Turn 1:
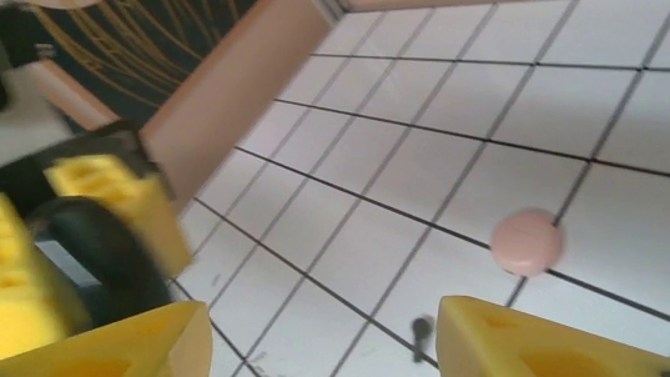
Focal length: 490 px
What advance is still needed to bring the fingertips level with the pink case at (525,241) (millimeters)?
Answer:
224 mm
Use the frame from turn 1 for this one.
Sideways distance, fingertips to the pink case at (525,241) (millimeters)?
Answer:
right: 154 mm
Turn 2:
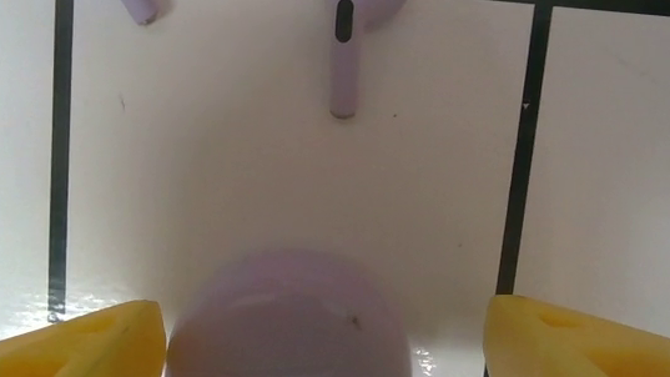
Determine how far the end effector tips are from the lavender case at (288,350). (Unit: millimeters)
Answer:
8 mm
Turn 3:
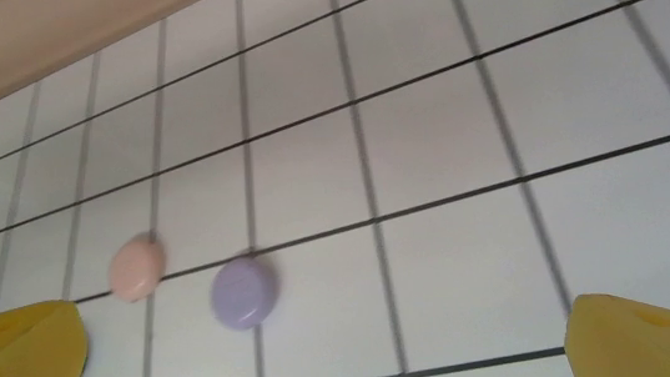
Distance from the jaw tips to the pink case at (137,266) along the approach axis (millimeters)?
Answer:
243 mm
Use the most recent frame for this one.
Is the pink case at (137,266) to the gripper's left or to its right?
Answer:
left
